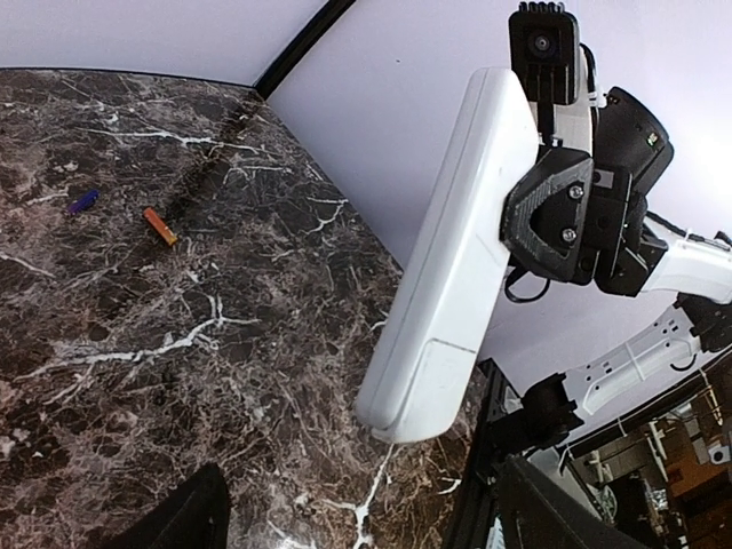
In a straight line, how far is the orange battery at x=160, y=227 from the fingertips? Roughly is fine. 13 inches
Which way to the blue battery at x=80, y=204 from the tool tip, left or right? Left
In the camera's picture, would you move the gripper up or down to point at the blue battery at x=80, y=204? Up
